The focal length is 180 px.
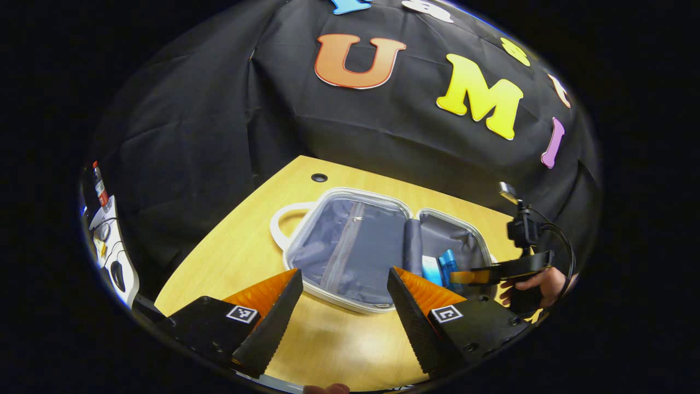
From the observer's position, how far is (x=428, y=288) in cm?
9.9

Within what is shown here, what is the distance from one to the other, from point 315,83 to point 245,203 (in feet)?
1.55

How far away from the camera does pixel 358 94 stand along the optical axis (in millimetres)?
457

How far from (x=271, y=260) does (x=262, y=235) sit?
6.6 cm

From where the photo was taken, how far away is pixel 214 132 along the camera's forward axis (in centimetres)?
40.8

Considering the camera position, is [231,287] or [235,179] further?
[235,179]

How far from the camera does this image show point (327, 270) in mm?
237

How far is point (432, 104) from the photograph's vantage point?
429 millimetres

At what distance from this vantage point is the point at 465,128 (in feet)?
1.46

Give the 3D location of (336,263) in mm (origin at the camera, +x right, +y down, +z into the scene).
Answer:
(-19, 113, 250)

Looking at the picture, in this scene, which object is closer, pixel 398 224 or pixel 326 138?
pixel 398 224

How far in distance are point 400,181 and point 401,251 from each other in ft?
1.29

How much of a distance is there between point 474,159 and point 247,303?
2.347 feet

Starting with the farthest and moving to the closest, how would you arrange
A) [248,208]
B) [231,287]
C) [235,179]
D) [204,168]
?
[235,179]
[204,168]
[248,208]
[231,287]

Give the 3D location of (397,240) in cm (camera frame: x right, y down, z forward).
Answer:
(9.2, 9.0, 31.1)

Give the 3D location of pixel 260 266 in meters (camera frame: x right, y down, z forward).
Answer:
(-0.153, 0.133, 0.250)

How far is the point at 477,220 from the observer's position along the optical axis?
51.8 centimetres

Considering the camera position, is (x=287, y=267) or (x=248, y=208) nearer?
(x=287, y=267)

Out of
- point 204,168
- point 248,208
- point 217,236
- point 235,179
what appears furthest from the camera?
point 235,179

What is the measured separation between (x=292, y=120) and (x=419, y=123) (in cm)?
43.4

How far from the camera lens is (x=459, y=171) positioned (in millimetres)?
548

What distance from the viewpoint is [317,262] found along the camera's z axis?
0.24 meters

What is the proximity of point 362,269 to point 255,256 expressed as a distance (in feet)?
0.62
